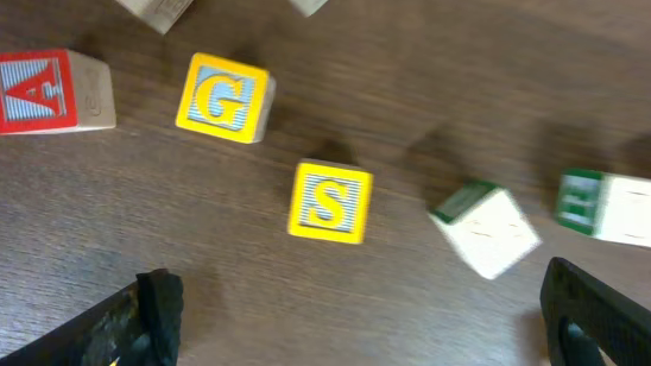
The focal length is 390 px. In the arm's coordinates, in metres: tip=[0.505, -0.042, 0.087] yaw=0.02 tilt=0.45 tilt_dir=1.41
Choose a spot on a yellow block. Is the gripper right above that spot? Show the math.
Yellow block: pixel (332, 185)
Where the gripper would land: (333, 231)
Offset right in the image: about -0.001 m
Offset up in the image: about 0.020 m
Image right, in the arm's axes = (cos(yaw), sin(yaw)) = (cos(0.02), sin(0.02)) = (1.000, 0.020)
Image up, in the arm's axes = (-sin(yaw), cos(yaw)) = (-0.020, 1.000)
Move = offset right * image right + offset up * image up = -0.001 * (1.000, 0.020) + 0.020 * (-0.020, 1.000) = (-0.001, 0.020) m
Target = tip + move = (0.505, -0.042) + (-0.001, 0.020) = (0.504, -0.022) m
Distance to move = sqrt((-0.001)^2 + 0.020^2) = 0.02002 m
Lined up (within 0.02 m)? 0.02002 >= 0.02, so no
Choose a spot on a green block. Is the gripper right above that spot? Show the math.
Green block: pixel (575, 213)
Where the gripper would land: (333, 231)
Offset right in the image: about 0.121 m
Offset up in the image: about 0.005 m
Image right, in the arm's axes = (cos(yaw), sin(yaw)) = (cos(0.02), sin(0.02)) = (1.000, 0.020)
Image up, in the arm's axes = (-sin(yaw), cos(yaw)) = (-0.020, 1.000)
Move = offset right * image right + offset up * image up = 0.121 * (1.000, 0.020) + 0.005 * (-0.020, 1.000) = (0.121, 0.007) m
Target = tip + move = (0.505, -0.042) + (0.121, 0.007) = (0.626, -0.035) m
Distance to move = sqrt(0.121^2 + 0.007^2) = 0.121 m
Lined up (within 0.02 m)? 0.121 >= 0.02, so no
